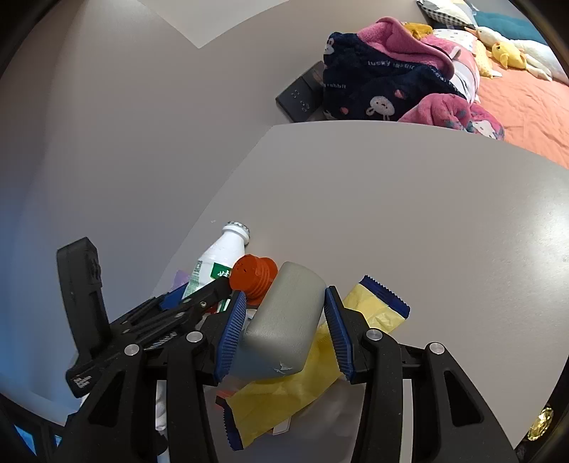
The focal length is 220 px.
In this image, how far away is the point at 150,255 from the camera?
1.125ft

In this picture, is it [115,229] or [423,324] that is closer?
[423,324]

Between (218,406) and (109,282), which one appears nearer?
(218,406)

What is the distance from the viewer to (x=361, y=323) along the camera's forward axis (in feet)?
0.278

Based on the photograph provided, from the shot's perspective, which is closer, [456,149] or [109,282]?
[456,149]

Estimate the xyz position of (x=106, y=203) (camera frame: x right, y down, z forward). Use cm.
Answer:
(-29.1, -6.0, 26.3)

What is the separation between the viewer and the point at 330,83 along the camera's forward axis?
0.345 m

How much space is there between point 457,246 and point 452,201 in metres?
0.039

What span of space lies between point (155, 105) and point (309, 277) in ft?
1.155

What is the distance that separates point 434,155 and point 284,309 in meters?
0.187

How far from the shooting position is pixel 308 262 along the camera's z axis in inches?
7.47

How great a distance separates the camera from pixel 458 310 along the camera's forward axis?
0.099m

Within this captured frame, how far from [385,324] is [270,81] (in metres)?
0.444

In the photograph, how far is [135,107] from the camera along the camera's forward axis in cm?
23.5

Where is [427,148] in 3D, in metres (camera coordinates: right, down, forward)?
(0.137, -0.089, 0.165)

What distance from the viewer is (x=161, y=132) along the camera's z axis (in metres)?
0.282

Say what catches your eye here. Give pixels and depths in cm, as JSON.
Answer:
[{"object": "grey bottle", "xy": [285, 321], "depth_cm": 9.3}, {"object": "grey table", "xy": [427, 232], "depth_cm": 13.7}]

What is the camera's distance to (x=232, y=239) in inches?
8.77
